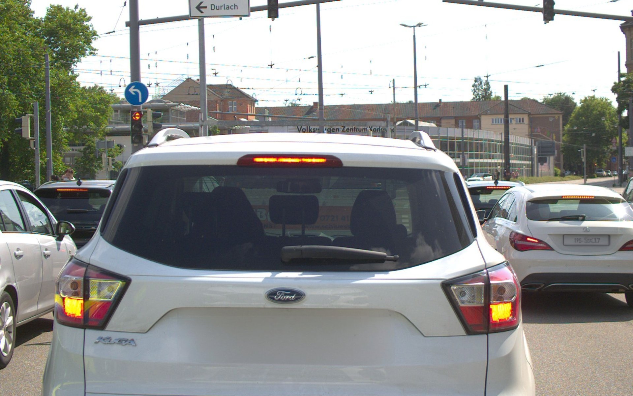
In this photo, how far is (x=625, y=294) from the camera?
42.2ft

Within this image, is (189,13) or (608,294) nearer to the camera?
(608,294)

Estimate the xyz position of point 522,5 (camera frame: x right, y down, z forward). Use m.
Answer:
(5.20, -4.68, 28.23)

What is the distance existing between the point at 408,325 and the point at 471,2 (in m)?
25.4

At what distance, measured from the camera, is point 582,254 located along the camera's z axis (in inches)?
484

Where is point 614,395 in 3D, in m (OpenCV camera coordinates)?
(2.14, 1.43, 8.06)

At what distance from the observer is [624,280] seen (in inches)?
479

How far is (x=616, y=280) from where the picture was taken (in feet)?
40.0

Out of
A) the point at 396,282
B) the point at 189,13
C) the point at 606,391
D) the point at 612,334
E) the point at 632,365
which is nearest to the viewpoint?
the point at 396,282

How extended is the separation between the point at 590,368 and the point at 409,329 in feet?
19.7

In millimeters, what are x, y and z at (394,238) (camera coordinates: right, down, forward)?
(260, 144, 3670)

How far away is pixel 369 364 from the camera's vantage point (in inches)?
137

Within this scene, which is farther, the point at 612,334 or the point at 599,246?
the point at 599,246

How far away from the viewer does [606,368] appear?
30.0 feet

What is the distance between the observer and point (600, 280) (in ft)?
39.9

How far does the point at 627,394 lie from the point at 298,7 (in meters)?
20.7

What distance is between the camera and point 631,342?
10568mm

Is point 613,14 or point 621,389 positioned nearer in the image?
point 621,389

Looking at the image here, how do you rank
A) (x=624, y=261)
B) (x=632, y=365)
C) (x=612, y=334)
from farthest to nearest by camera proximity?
(x=624, y=261) → (x=612, y=334) → (x=632, y=365)

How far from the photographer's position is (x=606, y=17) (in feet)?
92.9

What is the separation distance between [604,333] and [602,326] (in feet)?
1.70

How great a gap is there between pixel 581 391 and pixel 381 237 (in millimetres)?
5093

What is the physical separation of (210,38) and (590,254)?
2428 cm
